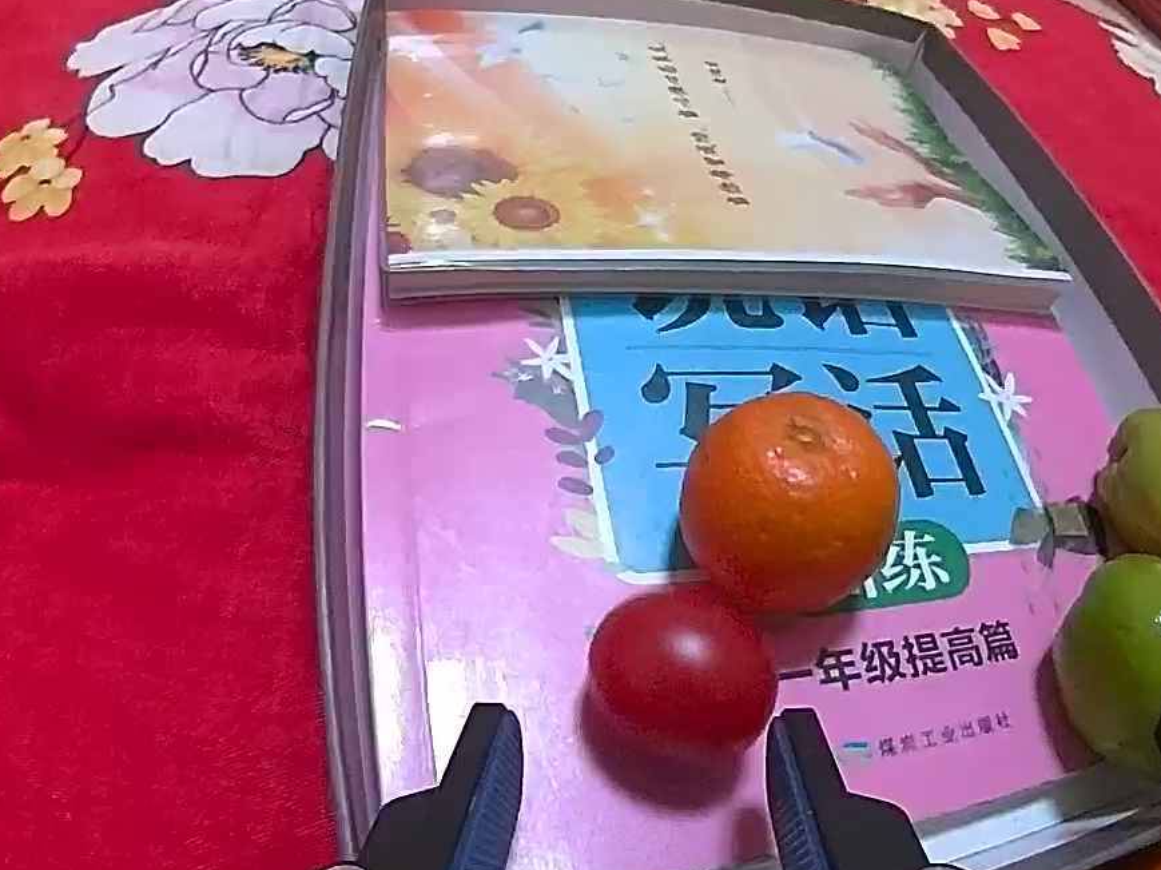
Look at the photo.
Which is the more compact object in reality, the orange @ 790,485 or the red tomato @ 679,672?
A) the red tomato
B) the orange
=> A
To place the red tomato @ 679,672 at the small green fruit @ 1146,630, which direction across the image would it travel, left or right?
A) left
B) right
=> B
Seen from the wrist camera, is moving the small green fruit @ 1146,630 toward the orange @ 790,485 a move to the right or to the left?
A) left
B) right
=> A
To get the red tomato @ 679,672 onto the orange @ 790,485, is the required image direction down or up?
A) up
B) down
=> A
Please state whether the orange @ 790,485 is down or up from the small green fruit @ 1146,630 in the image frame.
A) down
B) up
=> B
